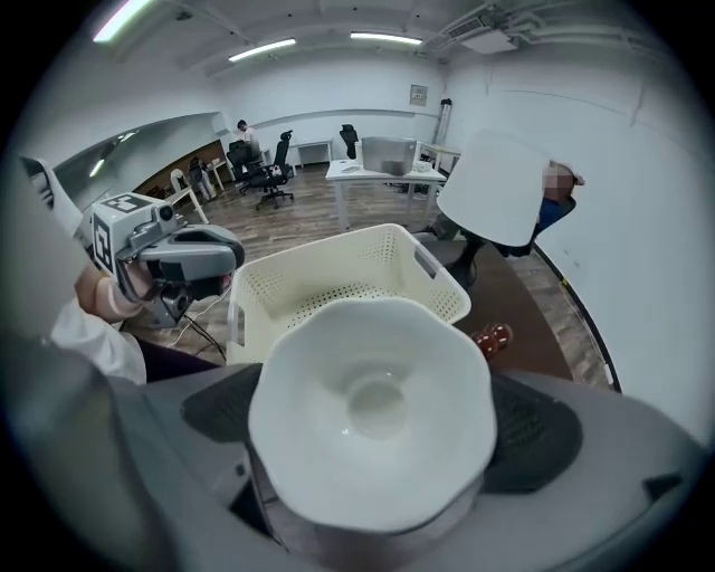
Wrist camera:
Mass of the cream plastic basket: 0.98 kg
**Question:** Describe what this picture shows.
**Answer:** A fisheye view shows a white bowl with a wavy rim held by a gripper in front of a cream plastic basket, with another gripper on the left and an office with desks, chairs and people behind.

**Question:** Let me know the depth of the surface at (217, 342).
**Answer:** Its depth is about 1.024 m.

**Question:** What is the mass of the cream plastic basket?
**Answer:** The cream plastic basket has a mass of 0.98 kg.

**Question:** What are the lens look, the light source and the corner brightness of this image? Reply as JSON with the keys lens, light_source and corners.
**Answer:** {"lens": "fisheye", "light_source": "ceiling strip lights", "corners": "black"}

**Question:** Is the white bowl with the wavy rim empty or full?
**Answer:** The white bowl is empty.

